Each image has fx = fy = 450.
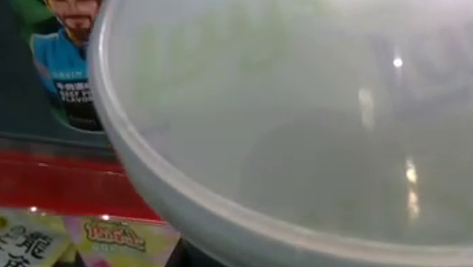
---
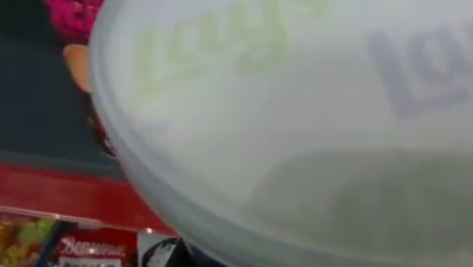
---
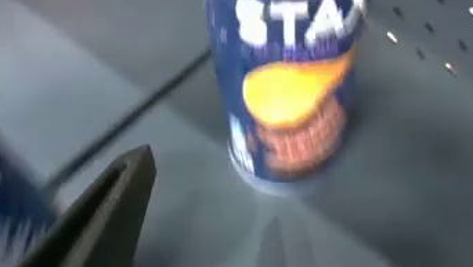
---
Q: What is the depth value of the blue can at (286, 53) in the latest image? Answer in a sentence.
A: The range from the camera to the blue can at (286, 53) in the latest image is 6.6 inches.
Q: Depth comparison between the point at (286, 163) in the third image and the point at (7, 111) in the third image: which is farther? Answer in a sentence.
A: In terms of distance to the camera, between the point at (286, 163) in the third image and the point at (7, 111) in the third image the larger belongs to the point at (7, 111) in the third image.
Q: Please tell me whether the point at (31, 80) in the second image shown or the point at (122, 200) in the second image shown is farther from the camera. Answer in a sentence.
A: Between the point at (122, 200) in the second image shown and the point at (31, 80) in the second image shown, the one that lies farther from the camera is the point at (31, 80) in the second image shown.
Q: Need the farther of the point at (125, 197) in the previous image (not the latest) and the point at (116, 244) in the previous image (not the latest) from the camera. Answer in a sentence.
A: Of the pair the point at (125, 197) in the previous image (not the latest) and the point at (116, 244) in the previous image (not the latest), the one farther out is the point at (116, 244) in the previous image (not the latest).
